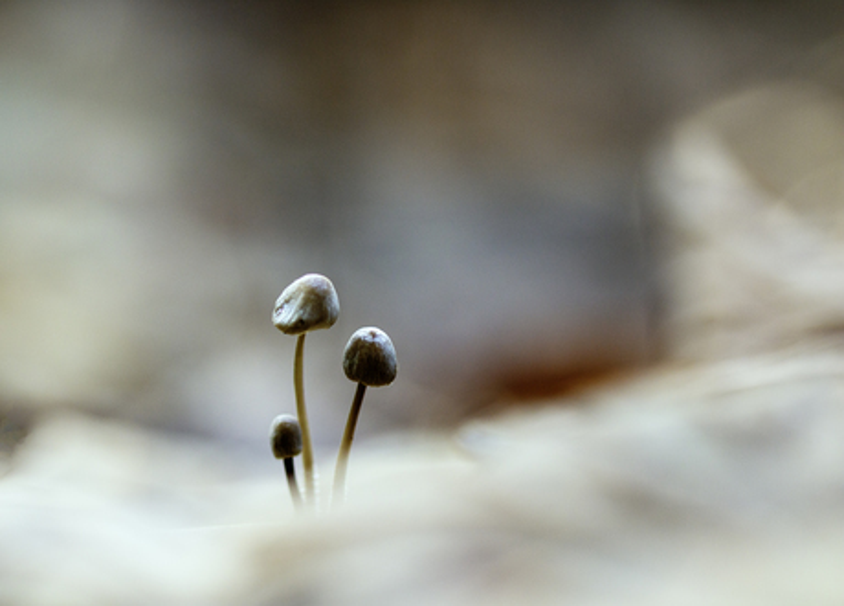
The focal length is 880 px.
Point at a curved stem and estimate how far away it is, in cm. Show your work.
Position in the image: (303, 421)
Endpoints: (299, 335), (310, 504)
Size in the image = √((310 − 299)² + (504 − 335)²) = 169 px
Actual size ≈ 2.5 cm
Distance = focal length × actual size ÷ size in the image = 880 × 2.5 ÷ 169 = 13.0 cm
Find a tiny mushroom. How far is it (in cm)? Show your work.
Position in the image: (367, 373)
Endpoints: (334, 504), (377, 329)
Size in the image = √((377 − 334)² + (504 − 329)²) = 180 px
Actual size ≈ 2.4 cm
Distance = focal length × actual size ÷ size in the image = 880 × 2.4 ÷ 180 = 11.7 cm
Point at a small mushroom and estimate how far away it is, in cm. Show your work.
Position in the image: (299, 322)
Endpoints: (307, 274), (309, 500)
Size in the image = √((309 − 307)² + (500 − 274)²) = 226 px
Actual size ≈ 3.0 cm
Distance = focal length × actual size ÷ size in the image = 880 × 3.0 ÷ 226 = 11.7 cm
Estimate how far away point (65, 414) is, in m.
0.18
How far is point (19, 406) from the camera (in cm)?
17.3
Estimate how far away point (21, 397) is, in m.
0.17
